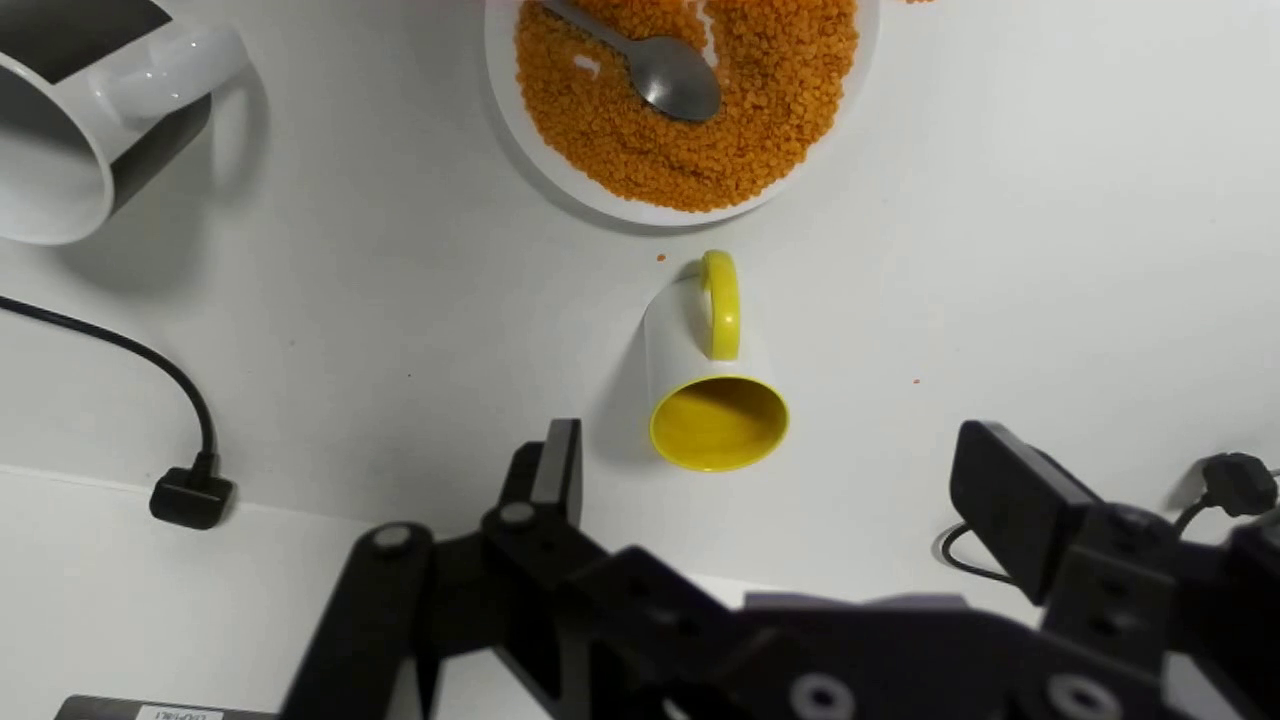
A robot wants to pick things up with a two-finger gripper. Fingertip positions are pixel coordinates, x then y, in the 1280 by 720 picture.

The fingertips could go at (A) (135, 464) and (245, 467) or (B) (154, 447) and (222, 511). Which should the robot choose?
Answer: A

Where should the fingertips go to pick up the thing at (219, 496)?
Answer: [[146, 464], [253, 485]]

